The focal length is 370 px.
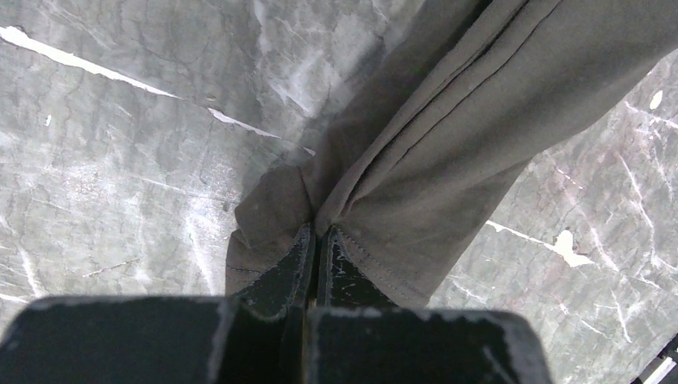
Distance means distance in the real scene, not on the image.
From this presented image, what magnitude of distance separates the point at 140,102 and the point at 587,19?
0.181 meters

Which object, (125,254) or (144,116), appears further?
(125,254)

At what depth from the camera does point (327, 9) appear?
13.6cm

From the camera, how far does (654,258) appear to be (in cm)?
21.3

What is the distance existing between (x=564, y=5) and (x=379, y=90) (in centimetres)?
8.3

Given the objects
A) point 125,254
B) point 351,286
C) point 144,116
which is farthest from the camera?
point 125,254

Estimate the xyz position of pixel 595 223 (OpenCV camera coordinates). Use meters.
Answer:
(0.136, 0.016, 0.196)

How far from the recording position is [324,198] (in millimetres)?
156

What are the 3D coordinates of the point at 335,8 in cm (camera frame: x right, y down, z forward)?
(-0.1, -6.8, 13.6)

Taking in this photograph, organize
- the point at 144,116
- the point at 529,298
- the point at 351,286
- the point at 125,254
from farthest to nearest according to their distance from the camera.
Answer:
the point at 529,298 > the point at 125,254 > the point at 144,116 > the point at 351,286

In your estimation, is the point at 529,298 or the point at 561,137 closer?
the point at 561,137

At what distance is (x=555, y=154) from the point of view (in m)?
0.176

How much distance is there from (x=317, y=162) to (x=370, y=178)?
0.023 metres

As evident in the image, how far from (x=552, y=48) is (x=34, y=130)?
20.6 centimetres

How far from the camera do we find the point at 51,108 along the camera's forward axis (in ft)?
0.440

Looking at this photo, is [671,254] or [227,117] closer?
[227,117]

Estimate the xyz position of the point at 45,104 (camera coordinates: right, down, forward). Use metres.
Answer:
(-0.106, -0.032, 0.133)

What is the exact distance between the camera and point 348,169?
0.155m

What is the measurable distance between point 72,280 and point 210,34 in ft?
0.401

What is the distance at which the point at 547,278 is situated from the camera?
206 mm

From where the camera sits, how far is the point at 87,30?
126mm

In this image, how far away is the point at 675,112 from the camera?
17.7 centimetres
